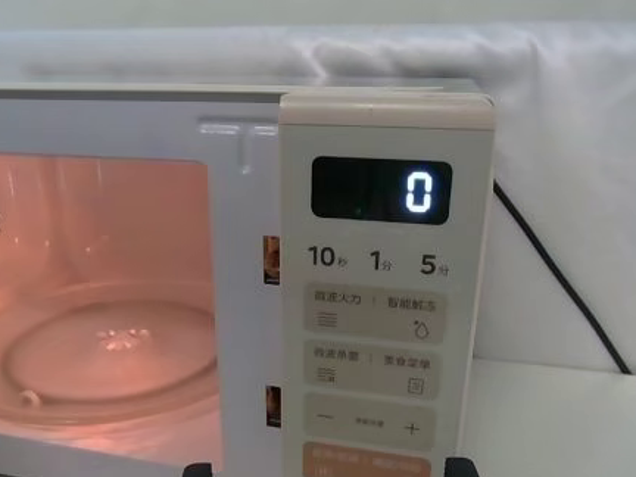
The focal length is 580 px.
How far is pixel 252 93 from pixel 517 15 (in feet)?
1.42

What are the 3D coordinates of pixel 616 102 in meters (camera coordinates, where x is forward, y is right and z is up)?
(0.469, 0.234, 0.106)

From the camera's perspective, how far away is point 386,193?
0.22m

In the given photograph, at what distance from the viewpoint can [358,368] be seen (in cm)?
24.6

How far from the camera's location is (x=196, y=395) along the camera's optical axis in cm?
38.5

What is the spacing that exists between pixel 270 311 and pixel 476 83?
322 mm

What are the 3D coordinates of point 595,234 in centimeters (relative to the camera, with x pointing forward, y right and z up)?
(50.1, 23.6, 0.2)

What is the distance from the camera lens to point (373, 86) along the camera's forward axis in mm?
500

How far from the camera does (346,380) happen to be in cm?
24.8

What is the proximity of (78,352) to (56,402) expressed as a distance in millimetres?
64

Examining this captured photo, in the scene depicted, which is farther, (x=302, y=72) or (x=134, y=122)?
(x=302, y=72)

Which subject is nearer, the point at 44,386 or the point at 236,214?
the point at 236,214

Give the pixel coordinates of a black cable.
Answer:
(558,273)

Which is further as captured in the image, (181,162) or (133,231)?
(133,231)

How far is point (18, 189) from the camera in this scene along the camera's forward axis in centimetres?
55.1

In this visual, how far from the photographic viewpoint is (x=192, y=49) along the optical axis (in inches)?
21.04

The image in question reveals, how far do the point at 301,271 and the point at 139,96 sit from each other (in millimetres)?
96

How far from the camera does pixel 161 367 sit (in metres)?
0.42
